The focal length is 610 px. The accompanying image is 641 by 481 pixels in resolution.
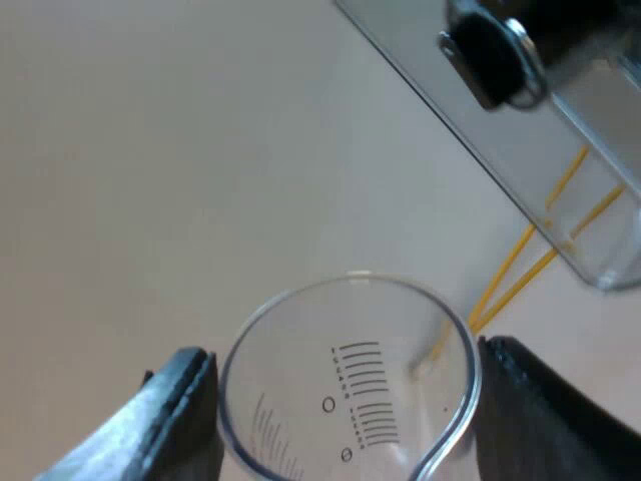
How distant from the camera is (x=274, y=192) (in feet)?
2.662

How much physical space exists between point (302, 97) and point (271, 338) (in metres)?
0.721

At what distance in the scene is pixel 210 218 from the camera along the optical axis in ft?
2.591

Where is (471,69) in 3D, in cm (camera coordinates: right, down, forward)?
(3.3, -4.3, 14.3)

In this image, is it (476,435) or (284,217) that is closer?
(476,435)

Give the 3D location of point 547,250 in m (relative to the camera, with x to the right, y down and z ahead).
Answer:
(0.322, -0.008, 0.899)

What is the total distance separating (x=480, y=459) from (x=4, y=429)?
781 millimetres

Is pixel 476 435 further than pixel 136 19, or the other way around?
pixel 136 19

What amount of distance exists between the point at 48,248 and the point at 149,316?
146 millimetres

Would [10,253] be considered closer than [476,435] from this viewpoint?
No

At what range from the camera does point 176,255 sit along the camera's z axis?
0.782 m

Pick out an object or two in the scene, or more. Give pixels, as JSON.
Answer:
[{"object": "empty measuring glass", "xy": [300, 331]}]

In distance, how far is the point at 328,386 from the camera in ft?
0.474

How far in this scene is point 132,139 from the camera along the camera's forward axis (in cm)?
76.6

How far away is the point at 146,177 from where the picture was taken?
77.1 cm

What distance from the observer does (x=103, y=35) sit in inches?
29.77

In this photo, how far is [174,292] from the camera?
784 millimetres

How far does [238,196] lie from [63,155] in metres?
0.217
